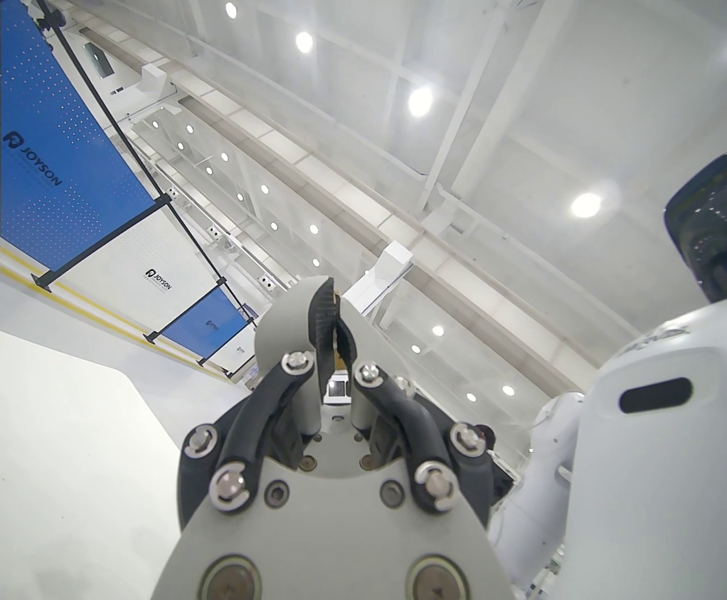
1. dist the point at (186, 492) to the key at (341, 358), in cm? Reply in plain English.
Best guess: 7.8 centimetres.
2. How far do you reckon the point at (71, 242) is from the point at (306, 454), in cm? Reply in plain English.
Best guess: 225.9 centimetres.
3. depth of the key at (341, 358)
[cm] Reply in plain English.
Roughly 13.2 centimetres from the viewpoint.
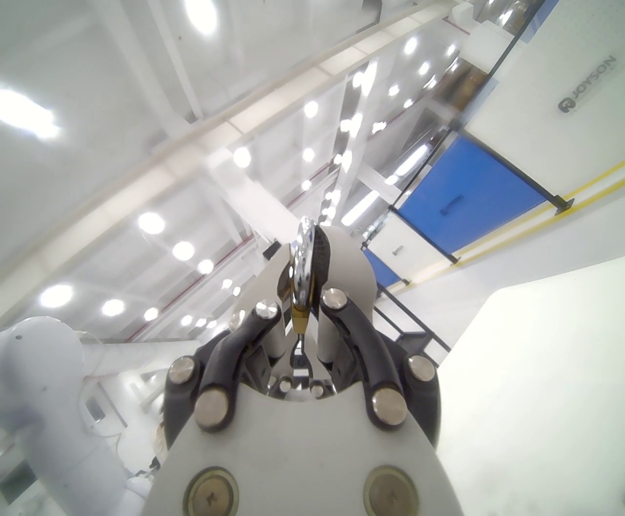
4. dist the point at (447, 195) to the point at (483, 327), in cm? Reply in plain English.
Best guess: 247.9 centimetres.
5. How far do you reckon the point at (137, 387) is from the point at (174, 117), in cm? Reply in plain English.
Best guess: 586.1 centimetres.
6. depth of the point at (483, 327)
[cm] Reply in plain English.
Roughly 52.2 centimetres from the viewpoint.
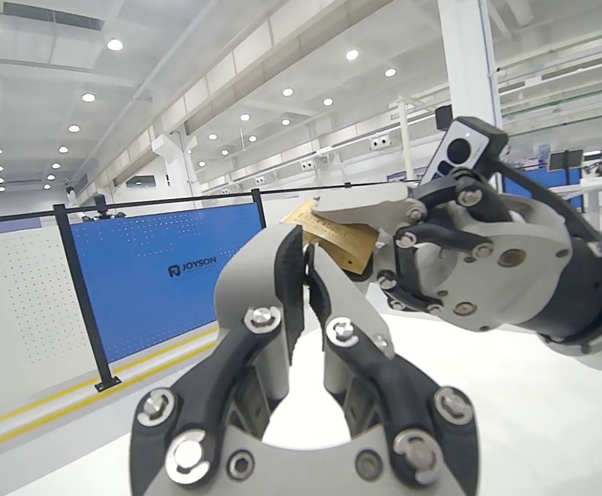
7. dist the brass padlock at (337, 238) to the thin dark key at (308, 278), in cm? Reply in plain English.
Best guess: 3.8 centimetres.
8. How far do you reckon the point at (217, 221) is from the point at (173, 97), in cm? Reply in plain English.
Best guess: 480.9 centimetres.
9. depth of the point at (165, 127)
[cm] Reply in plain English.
Roughly 622.5 centimetres from the viewpoint.
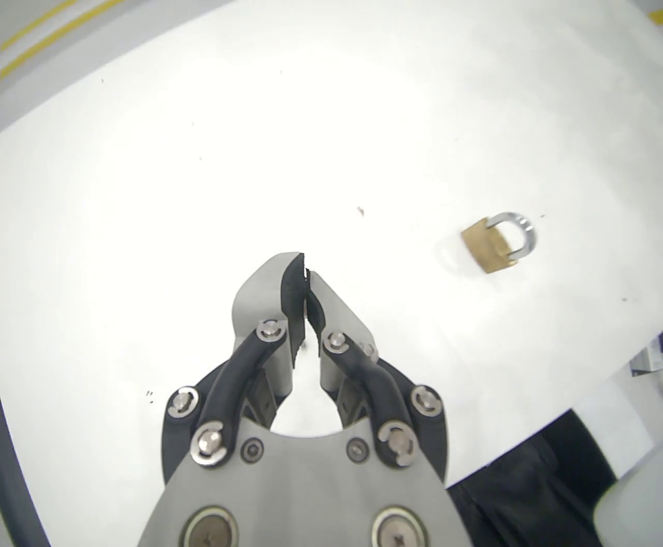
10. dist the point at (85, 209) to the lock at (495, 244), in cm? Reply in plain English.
Best guess: 40.7 centimetres.
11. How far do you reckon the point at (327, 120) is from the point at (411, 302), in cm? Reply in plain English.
Best guess: 20.9 centimetres.
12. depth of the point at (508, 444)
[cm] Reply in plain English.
Roughly 19.8 centimetres from the viewpoint.
